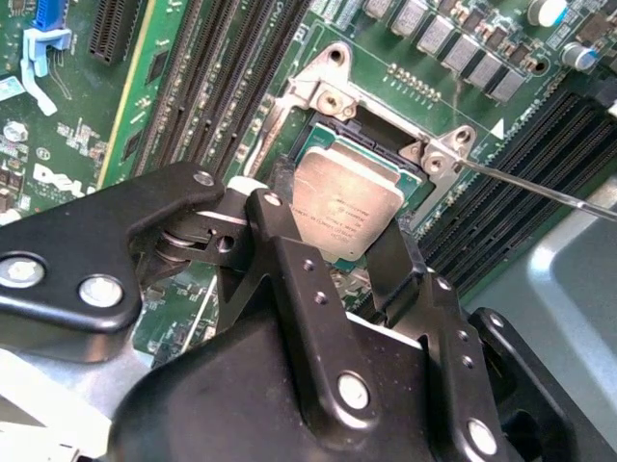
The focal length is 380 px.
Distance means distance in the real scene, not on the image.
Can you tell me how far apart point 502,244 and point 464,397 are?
114 mm

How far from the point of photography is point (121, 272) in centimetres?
6.4

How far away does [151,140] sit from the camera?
141 millimetres

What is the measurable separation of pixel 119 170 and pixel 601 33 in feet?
0.545

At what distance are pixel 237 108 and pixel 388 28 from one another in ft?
0.188

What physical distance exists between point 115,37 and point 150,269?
76mm

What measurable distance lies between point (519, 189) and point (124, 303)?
0.150 meters

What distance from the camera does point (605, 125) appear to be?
0.137m

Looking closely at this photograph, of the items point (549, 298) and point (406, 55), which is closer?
point (406, 55)

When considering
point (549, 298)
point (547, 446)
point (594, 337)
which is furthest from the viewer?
point (549, 298)

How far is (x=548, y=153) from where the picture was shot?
143mm

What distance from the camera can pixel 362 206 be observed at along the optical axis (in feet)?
0.475

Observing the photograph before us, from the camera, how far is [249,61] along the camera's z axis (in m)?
0.127

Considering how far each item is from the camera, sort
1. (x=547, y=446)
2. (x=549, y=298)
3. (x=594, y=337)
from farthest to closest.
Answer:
1. (x=549, y=298)
2. (x=594, y=337)
3. (x=547, y=446)

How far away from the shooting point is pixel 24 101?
13.8 cm

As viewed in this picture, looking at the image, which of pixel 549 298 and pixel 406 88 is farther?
pixel 549 298

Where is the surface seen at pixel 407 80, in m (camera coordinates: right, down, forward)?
(0.035, -0.051, 0.131)

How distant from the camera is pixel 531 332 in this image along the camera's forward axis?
0.513ft

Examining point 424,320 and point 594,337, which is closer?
point 424,320

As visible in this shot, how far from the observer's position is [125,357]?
6.2cm

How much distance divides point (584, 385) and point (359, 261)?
0.092 m

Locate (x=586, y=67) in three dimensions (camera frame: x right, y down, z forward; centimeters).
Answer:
(9.0, -5.2, 12.2)

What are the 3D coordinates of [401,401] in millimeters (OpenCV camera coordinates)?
(18, 33, 72)
